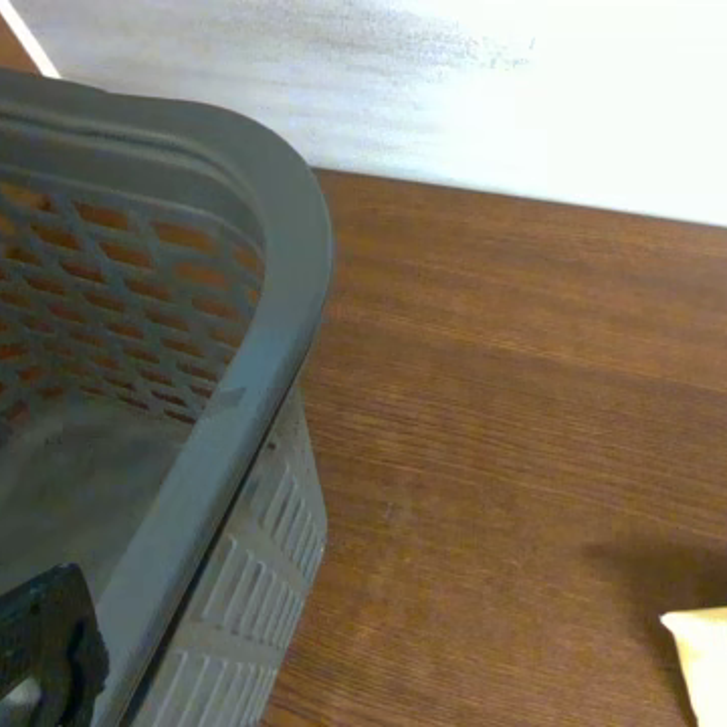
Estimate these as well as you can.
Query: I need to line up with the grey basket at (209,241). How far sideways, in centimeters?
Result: left: 8.0
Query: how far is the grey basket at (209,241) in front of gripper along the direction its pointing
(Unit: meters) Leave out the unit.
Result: 0.174
